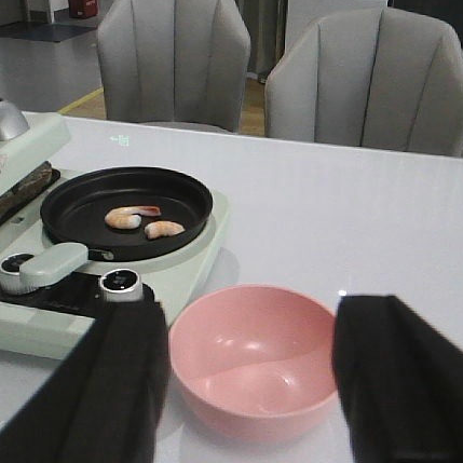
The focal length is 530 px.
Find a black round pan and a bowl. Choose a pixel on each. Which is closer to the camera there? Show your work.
Black round pan: at (75, 208), depth ~ 54.5 cm
Bowl: at (249, 344), depth ~ 42.6 cm
Comparison: 42.6 < 54.5
Closer: bowl
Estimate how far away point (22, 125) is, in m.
0.521
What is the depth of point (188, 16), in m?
1.752
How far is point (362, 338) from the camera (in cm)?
9.4
